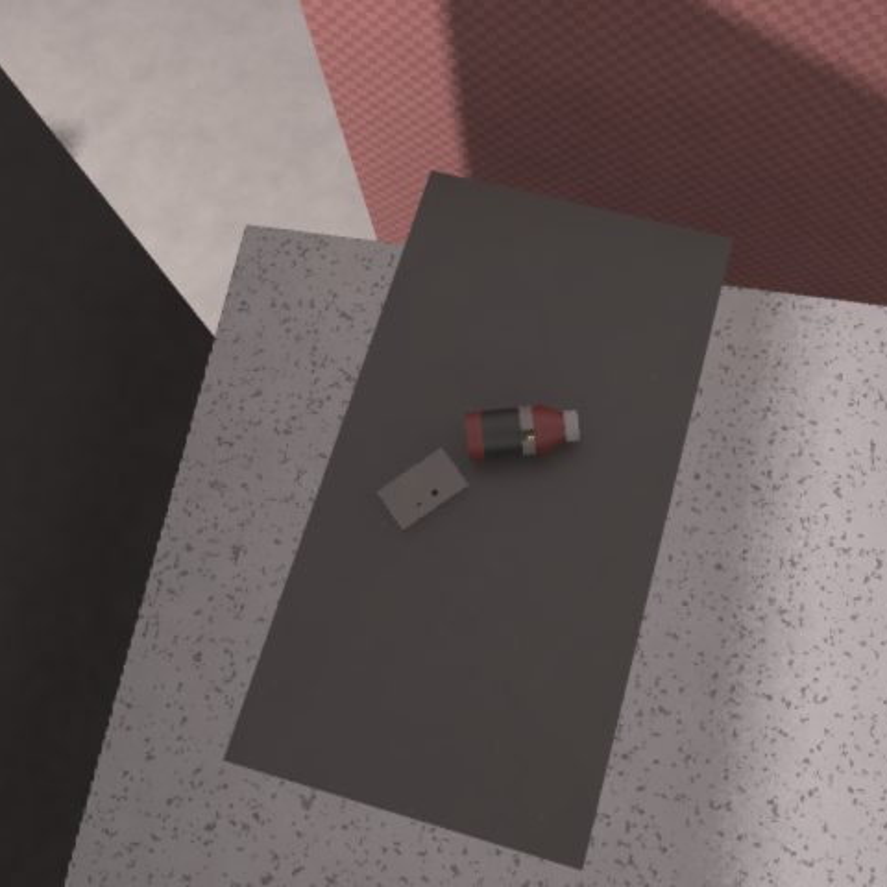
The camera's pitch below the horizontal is 71 deg.
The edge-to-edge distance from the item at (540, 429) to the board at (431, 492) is 1.6 cm.
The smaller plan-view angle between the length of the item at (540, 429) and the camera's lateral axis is 4 deg.
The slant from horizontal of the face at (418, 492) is 1 deg.
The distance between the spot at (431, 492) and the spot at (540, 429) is 12.6 cm.
